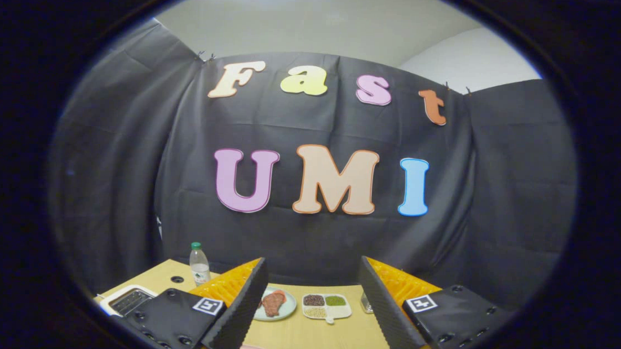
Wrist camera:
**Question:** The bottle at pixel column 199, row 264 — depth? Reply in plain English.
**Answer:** Depth: 405 millimetres.

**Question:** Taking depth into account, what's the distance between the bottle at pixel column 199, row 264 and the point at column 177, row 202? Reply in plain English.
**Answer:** They're about 447 millimetres apart.

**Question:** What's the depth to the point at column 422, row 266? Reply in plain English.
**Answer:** Maybe 692 millimetres.

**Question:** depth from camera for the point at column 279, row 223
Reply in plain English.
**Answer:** Maybe 736 millimetres.

